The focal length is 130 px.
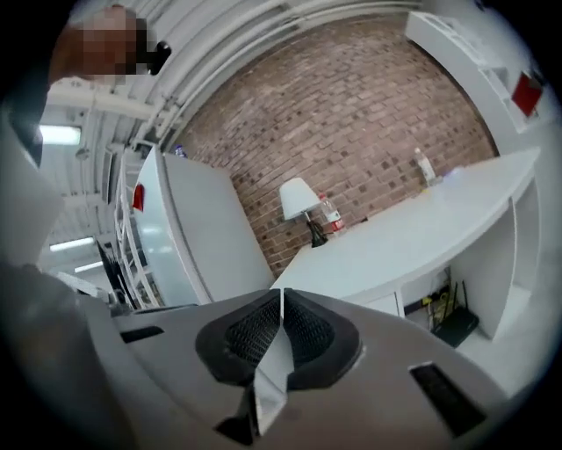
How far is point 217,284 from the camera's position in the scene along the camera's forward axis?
19.35 inches

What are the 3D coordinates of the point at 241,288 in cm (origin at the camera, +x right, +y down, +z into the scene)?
(-19.3, 31.7, 59.5)

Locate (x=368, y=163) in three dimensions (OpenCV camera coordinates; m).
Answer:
(0.501, -0.345, 0.649)

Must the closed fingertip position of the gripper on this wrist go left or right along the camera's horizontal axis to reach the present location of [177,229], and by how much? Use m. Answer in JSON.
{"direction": "left", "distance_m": 0.394}

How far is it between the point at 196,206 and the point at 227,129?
824 mm

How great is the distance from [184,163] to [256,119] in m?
0.637

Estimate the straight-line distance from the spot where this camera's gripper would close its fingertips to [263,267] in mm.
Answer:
767

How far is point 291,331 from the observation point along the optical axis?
0.081 metres

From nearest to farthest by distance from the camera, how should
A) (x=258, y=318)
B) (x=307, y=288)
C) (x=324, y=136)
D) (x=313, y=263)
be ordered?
(x=258, y=318) → (x=307, y=288) → (x=313, y=263) → (x=324, y=136)

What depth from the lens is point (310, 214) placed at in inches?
31.75

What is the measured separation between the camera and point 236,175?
3.176 ft

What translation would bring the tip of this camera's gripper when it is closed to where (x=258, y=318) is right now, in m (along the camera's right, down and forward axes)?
(-0.007, 0.005, -0.037)

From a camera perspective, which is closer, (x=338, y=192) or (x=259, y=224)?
(x=338, y=192)

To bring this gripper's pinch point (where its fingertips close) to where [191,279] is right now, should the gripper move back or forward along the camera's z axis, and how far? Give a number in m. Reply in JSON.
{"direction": "forward", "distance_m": 0.301}

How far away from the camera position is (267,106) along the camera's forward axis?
804 millimetres

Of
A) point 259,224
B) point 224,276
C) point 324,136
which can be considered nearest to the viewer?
point 224,276

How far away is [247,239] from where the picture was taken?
808mm

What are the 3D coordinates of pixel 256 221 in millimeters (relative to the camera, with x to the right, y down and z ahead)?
(-180, -13, 955)

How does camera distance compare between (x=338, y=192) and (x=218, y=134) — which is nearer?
(x=338, y=192)

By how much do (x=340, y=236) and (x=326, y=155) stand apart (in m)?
0.492

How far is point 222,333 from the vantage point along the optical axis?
0.044m

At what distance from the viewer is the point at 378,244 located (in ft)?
1.082

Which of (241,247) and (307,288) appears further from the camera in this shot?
(241,247)

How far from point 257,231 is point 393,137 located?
1.092 meters

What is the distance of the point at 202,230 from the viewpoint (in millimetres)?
543

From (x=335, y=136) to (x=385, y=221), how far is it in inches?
22.36

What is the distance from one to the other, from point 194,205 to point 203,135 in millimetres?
1000
